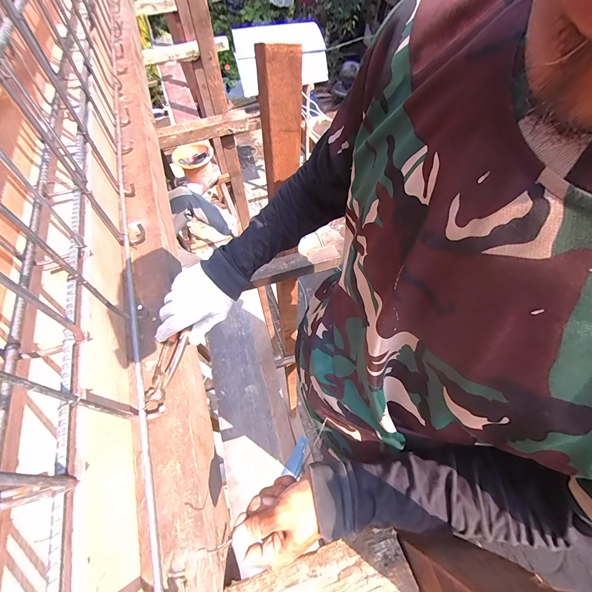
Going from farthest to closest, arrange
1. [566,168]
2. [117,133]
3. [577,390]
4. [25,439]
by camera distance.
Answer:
[117,133] > [25,439] > [577,390] > [566,168]

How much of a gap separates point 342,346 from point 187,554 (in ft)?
1.02

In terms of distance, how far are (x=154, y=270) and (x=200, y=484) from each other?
377 mm

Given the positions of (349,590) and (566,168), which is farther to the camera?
(349,590)

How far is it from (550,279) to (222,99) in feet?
3.80

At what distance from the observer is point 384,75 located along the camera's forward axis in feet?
0.72

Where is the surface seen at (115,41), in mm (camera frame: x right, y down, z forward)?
(-657, -924, 1048)

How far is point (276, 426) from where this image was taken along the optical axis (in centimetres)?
118.2

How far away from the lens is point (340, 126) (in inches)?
13.45

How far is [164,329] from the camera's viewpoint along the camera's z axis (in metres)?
0.44

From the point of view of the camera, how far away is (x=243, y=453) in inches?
44.79

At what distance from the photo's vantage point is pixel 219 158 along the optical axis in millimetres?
1821

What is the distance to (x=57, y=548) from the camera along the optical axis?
23.8cm

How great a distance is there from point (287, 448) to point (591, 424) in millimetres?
1128

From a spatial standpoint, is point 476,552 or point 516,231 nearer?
point 516,231

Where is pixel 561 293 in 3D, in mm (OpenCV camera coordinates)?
(121, -1, 133)

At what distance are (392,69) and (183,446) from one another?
0.48 meters

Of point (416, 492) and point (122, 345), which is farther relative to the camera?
point (122, 345)

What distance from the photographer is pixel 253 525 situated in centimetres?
30.2

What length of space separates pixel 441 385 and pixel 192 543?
13.96 inches

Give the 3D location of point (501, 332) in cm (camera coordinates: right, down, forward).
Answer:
(11.4, 2.0, 16.2)

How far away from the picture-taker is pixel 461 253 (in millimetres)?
164

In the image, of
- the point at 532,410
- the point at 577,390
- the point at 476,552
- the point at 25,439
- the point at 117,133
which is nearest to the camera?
the point at 577,390
